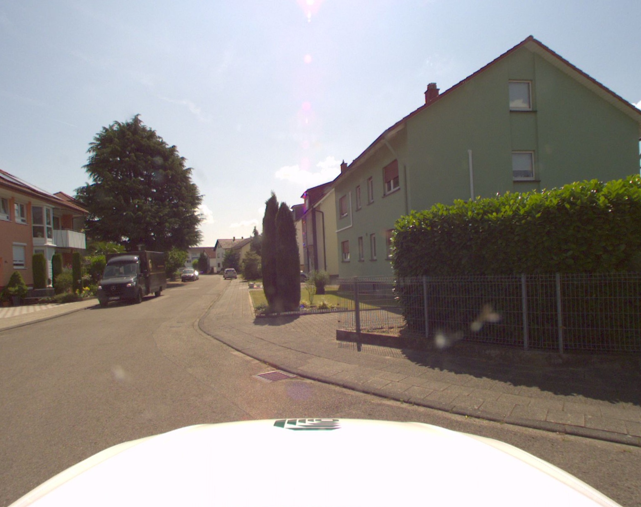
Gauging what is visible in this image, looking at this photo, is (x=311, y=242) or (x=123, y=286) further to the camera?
(x=311, y=242)

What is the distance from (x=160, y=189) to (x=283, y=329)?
47437 mm

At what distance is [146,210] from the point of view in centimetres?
3933

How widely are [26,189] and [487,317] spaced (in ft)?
96.6

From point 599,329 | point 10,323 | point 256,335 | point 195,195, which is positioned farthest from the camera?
point 195,195

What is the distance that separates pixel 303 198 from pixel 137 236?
17344 mm

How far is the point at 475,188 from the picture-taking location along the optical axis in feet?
51.3

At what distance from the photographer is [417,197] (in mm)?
15146

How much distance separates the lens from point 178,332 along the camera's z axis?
10.3 m

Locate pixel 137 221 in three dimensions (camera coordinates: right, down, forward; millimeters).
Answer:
(-18313, -3158, 38857)

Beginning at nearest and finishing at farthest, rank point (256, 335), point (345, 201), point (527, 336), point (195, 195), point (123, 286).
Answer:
point (527, 336) < point (256, 335) < point (123, 286) < point (345, 201) < point (195, 195)

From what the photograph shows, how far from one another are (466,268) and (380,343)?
2.08 meters

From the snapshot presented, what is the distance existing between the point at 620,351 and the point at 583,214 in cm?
184

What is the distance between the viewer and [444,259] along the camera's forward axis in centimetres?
696

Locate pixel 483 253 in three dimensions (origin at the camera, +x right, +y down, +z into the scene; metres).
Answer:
(2.51, 0.01, 6.33)

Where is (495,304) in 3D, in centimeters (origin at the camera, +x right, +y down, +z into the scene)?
(267, 78, 627)

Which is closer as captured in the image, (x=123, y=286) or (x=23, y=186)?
(x=123, y=286)

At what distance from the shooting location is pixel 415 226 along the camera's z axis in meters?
7.38

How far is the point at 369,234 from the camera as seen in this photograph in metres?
20.1

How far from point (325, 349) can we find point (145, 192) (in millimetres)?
40410

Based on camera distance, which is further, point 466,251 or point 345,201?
point 345,201

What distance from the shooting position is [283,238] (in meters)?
12.5

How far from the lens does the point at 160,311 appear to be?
15901 millimetres
